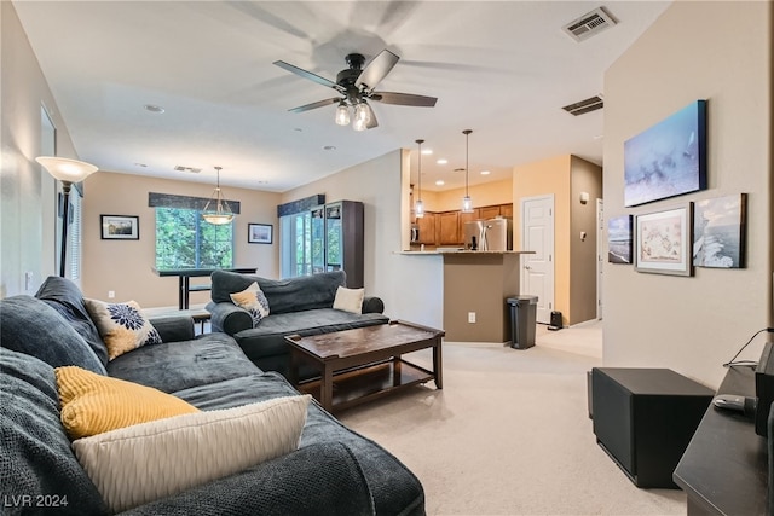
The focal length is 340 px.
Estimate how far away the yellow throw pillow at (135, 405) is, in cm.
86.0
